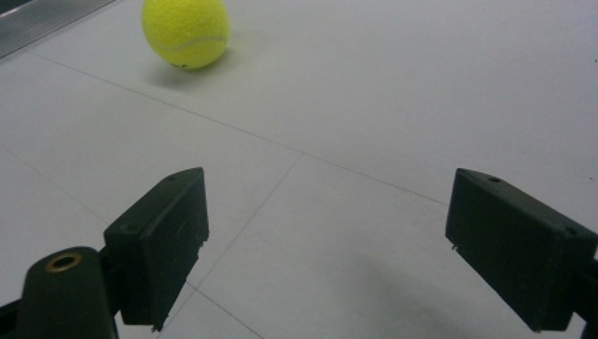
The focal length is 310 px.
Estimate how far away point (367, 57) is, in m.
0.240
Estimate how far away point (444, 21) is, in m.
0.259
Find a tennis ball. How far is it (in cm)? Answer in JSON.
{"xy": [185, 24], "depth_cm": 22.1}
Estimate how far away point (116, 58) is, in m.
0.303
